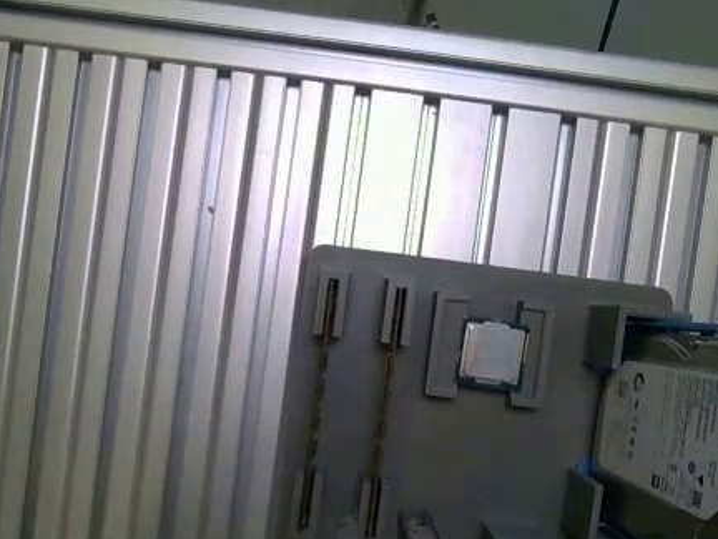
Input: Would the hard drive have to shift left in the image to move horizontally toward the small chip at (494, 346)?
Output: yes
Input: If the gripper were lined up over the hard drive but meant to reach the small chip at (494, 346), which way should it shift in the image, left or right?
Output: left
Input: With y pointing up, when moving the mouse from the hard drive to the small chip at (494, 346), is the vertical offset negative or positive?
Output: positive
